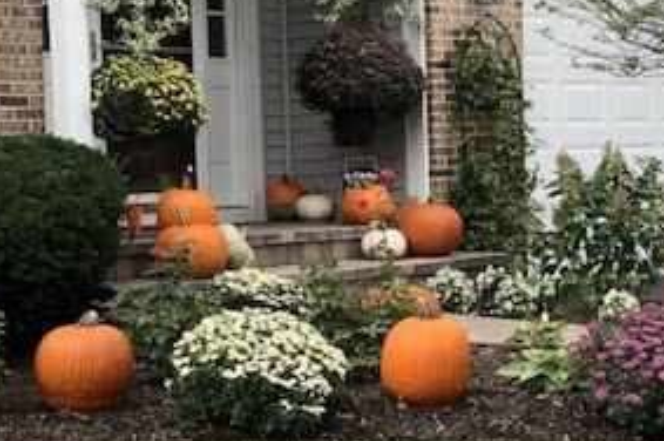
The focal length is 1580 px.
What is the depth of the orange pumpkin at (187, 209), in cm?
907.8
